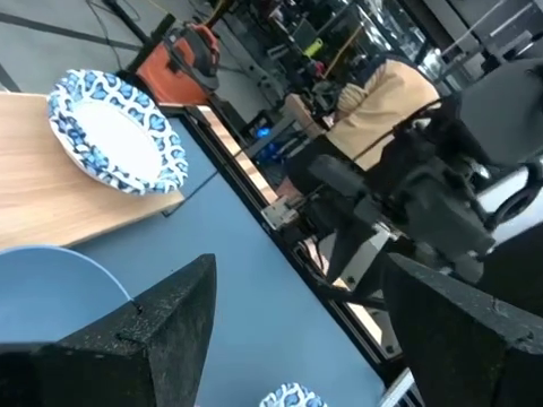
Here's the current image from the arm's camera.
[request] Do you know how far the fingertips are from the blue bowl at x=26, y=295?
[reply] 315 millimetres.
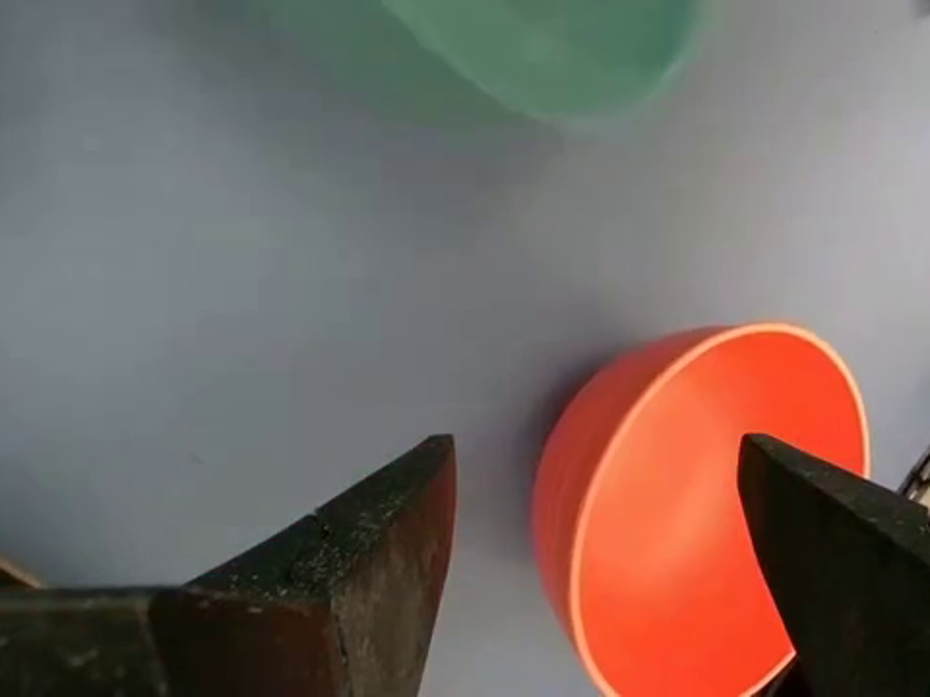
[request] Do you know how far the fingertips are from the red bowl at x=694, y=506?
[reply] 217 millimetres.
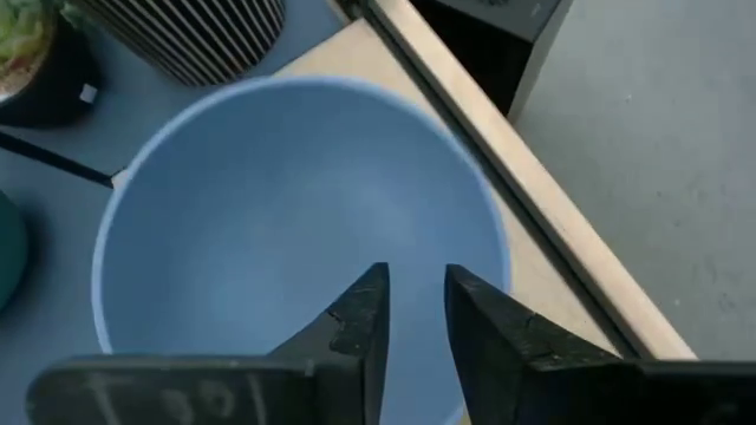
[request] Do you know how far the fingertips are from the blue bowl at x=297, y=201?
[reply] 127 millimetres.
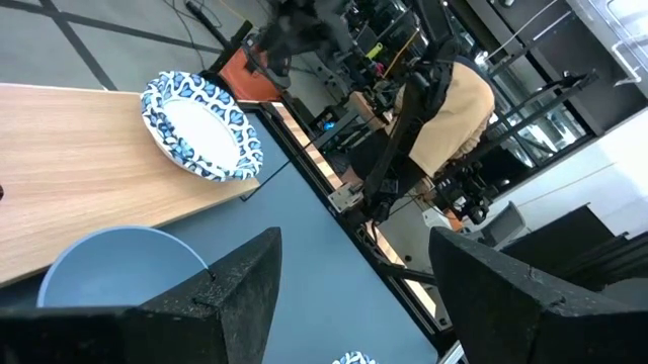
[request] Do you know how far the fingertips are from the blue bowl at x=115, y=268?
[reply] 309 millimetres.
